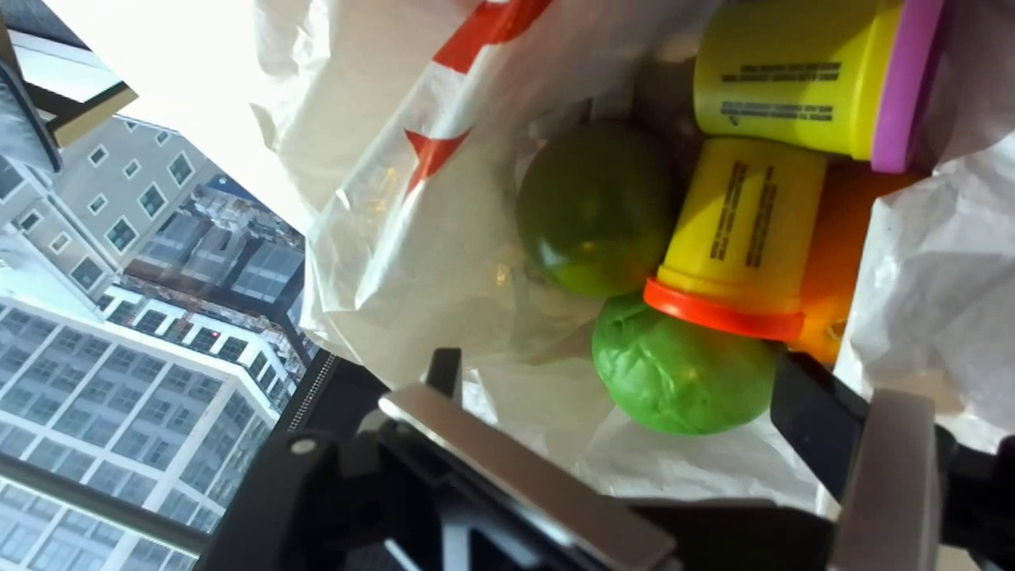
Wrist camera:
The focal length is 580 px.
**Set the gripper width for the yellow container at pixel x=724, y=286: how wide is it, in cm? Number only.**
3.9

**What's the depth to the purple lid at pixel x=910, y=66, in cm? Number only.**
13.2

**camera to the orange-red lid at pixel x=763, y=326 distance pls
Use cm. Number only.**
17.7

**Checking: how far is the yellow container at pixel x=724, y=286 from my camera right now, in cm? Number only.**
17.7

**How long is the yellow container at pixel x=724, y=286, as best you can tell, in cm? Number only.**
5.7

